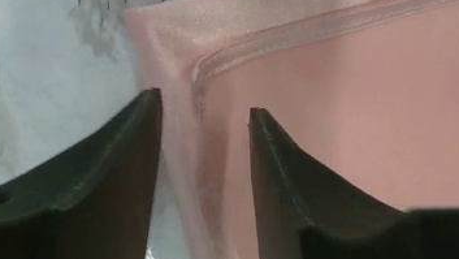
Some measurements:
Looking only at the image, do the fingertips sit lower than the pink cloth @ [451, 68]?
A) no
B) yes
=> B
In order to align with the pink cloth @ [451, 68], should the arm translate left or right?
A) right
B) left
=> A
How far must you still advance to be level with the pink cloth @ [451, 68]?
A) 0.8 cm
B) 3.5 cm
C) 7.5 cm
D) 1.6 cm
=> B
